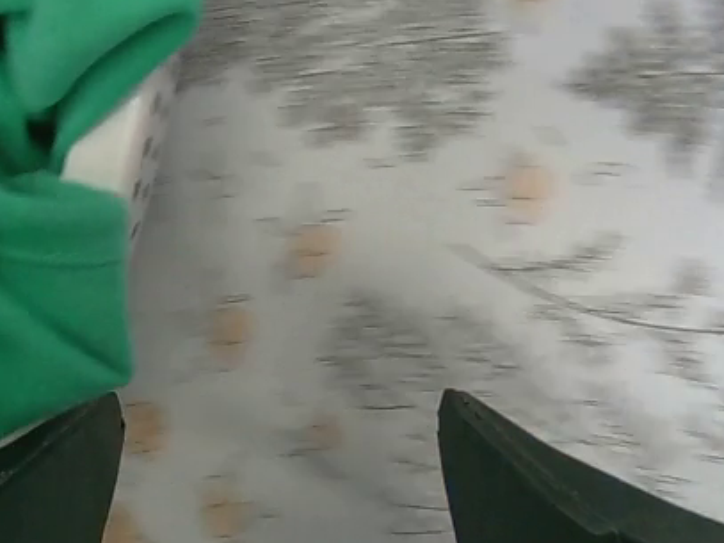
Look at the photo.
Is point column 637, row 8 at less than 100 millimeters from the camera? Write 1 for yes and 0 for no.
0
How far into the scene is point column 648, row 32, counting from the camera?
199 millimeters
Looking at this photo, what's the depth of point column 363, row 13?
204 millimeters
Give me the depth of point column 406, row 431.
205 millimeters
How far from the camera would you say point column 289, row 333 is?
207 millimeters
